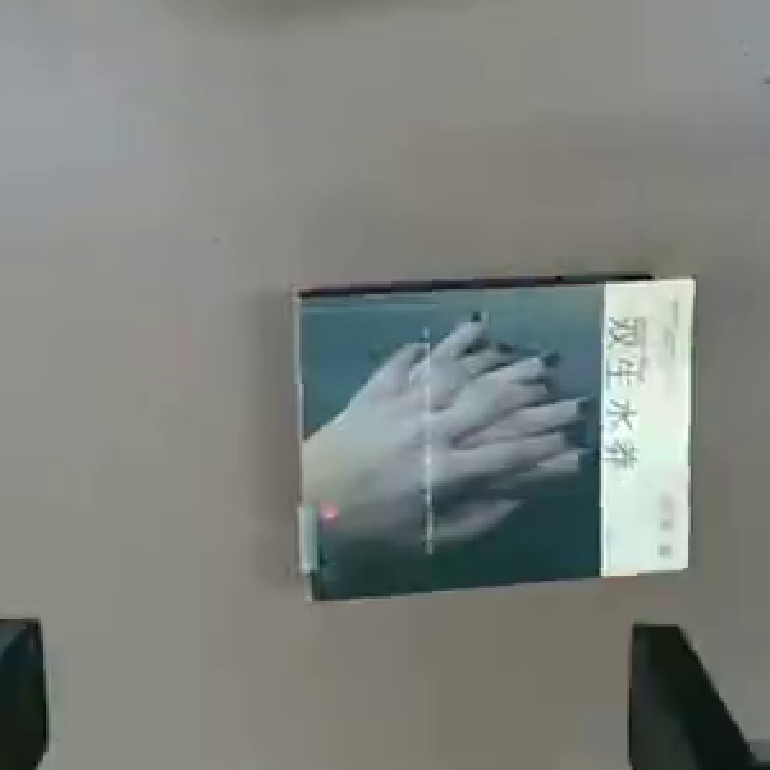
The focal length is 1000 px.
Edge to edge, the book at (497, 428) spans 21.0 cm.
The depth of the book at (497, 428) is 52.5 cm.
